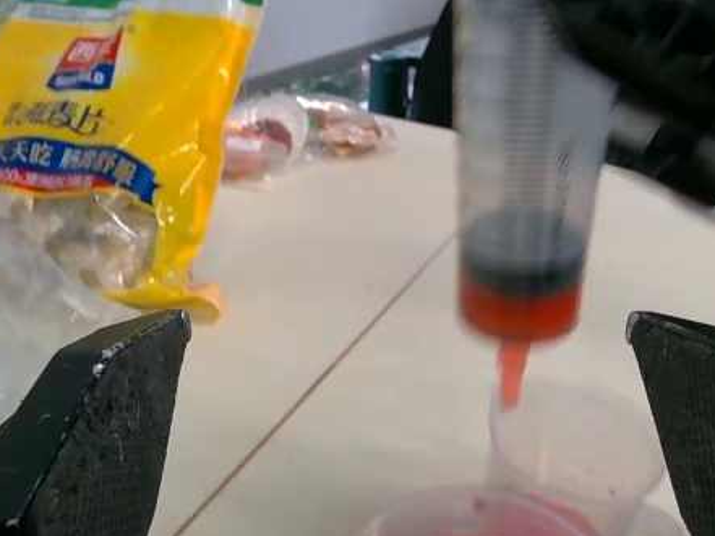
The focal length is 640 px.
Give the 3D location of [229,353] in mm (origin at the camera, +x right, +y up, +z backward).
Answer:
(-90, -60, -445)

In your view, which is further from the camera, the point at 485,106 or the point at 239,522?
the point at 239,522

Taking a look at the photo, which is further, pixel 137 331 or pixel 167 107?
pixel 167 107

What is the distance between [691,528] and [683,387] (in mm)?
19

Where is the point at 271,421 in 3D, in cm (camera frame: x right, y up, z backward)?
(-5.3, -9.4, -39.1)

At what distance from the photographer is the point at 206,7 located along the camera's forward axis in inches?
18.87

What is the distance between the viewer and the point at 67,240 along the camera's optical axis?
445 mm

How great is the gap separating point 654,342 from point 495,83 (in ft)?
0.313

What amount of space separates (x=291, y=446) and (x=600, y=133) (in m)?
0.266

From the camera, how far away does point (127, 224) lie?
1.477 feet

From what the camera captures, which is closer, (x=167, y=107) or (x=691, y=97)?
(x=691, y=97)

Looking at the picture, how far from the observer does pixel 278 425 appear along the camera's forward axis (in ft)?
1.276

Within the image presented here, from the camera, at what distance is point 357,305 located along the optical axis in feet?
1.622

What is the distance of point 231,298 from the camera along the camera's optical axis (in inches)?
19.59

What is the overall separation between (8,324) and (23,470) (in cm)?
38.5

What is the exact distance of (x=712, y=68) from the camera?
161mm

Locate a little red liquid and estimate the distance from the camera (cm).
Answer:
[521, 306], 20.1 cm

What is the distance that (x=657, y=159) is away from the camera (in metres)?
0.196
